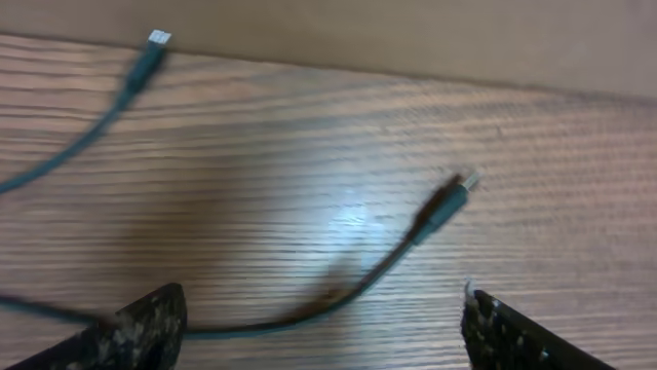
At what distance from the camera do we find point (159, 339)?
0.081 metres

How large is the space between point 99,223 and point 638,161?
1.030 feet

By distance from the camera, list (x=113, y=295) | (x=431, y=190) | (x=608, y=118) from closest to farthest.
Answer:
(x=113, y=295)
(x=431, y=190)
(x=608, y=118)

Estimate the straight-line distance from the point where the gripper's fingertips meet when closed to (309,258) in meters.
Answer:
0.075

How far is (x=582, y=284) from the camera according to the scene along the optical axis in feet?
0.627

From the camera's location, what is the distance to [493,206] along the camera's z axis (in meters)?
0.190

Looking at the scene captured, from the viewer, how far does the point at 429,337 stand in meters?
0.172

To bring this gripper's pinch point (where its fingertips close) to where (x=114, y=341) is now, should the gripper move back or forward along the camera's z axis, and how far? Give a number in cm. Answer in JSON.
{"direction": "back", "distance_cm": 3.1}

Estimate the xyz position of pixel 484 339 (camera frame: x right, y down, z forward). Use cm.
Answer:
(3.9, 3.9, 8.4)

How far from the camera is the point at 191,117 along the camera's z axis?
17.2 centimetres

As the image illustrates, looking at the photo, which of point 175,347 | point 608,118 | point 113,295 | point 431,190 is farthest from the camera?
point 608,118

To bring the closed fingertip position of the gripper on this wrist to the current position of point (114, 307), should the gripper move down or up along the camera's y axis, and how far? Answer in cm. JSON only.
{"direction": "down", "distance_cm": 2.2}

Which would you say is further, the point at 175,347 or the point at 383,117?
the point at 383,117

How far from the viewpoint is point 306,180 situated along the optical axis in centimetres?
17.6

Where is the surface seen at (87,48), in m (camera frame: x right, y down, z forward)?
(-0.124, -0.070, 0.169)

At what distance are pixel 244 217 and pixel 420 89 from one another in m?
0.123

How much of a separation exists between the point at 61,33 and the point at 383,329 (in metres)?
0.219

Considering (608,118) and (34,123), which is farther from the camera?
(608,118)

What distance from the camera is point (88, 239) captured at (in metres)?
0.155

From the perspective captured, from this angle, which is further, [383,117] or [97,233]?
[383,117]

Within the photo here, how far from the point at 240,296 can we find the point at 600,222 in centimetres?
21.3

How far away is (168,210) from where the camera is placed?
6.39 inches

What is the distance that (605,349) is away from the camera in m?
0.187

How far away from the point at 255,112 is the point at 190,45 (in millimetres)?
48

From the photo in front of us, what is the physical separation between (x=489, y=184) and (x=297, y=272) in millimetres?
120

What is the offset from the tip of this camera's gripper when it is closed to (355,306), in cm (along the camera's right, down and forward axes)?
(1.4, 2.8, 7.4)

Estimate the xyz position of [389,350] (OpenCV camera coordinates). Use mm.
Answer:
(30, 83, 168)
